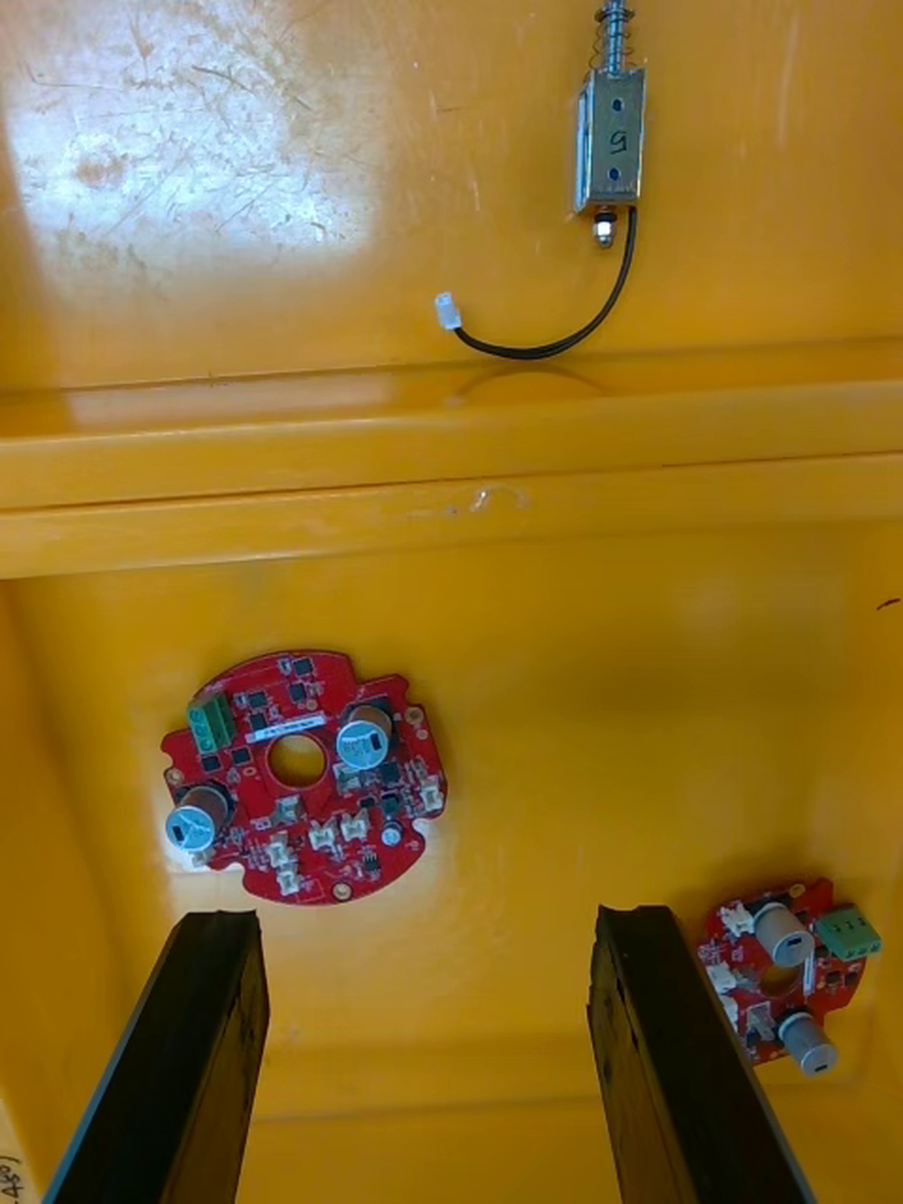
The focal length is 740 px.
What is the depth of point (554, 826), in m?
0.264
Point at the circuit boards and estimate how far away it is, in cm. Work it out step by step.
Pixel: (300, 783)
Edges: (168, 787), (441, 770)
Size in pixels = sqrt((441 - 168)^2 + (787 - 770)^2) = 274 px
True size ≈ 9.3 cm
Depth = focal length * true size / size in pixels = 740 * 9.3 / 274 = 25.1 cm
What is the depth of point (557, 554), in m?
0.229
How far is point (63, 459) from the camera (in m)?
0.155
